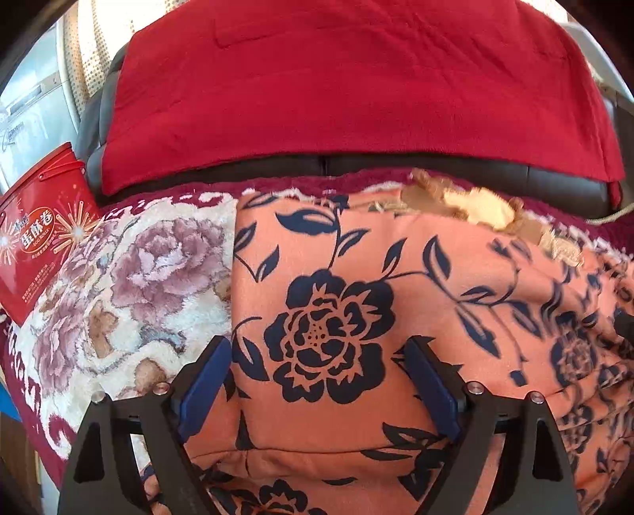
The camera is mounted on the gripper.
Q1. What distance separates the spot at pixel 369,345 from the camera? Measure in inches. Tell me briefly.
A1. The distance between the lens and the spot at pixel 369,345 is 4.6 inches.

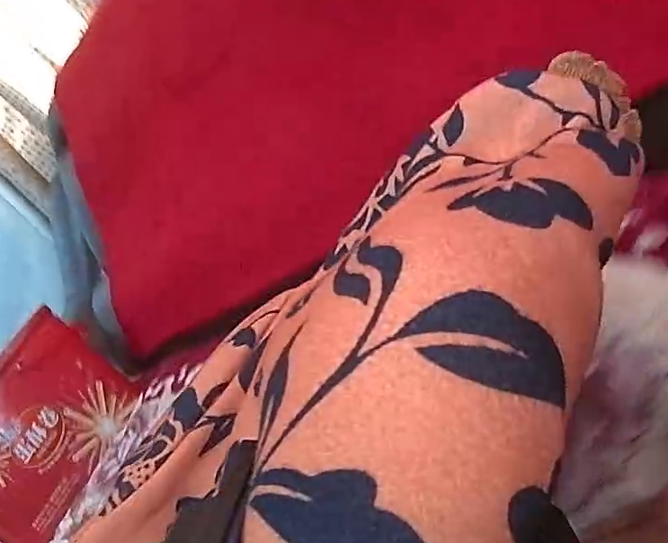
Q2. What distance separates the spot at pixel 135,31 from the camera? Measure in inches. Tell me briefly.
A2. The distance between the lens and the spot at pixel 135,31 is 24.6 inches.

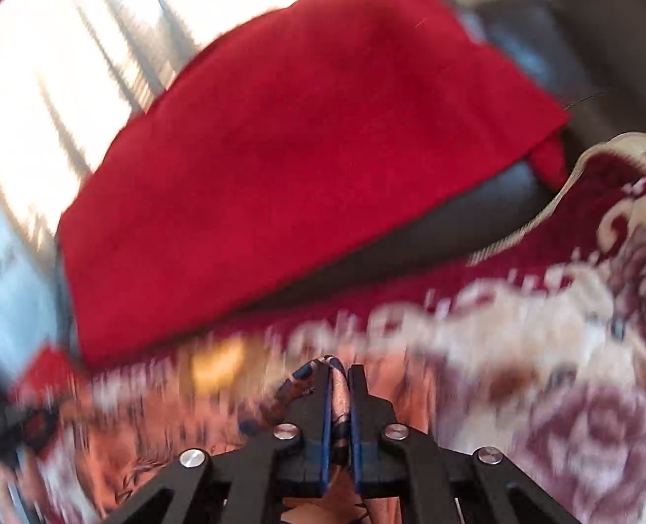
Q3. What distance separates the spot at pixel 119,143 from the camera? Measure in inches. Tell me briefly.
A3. The distance between the lens and the spot at pixel 119,143 is 23.5 inches.

